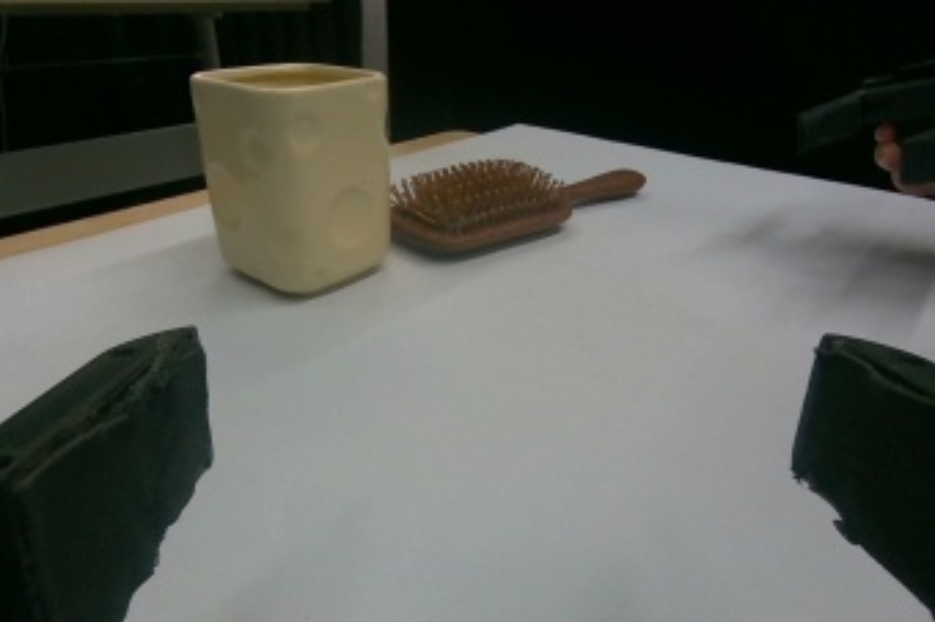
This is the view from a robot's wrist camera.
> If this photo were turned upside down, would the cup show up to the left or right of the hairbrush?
right
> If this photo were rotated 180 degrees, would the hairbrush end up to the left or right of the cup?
left
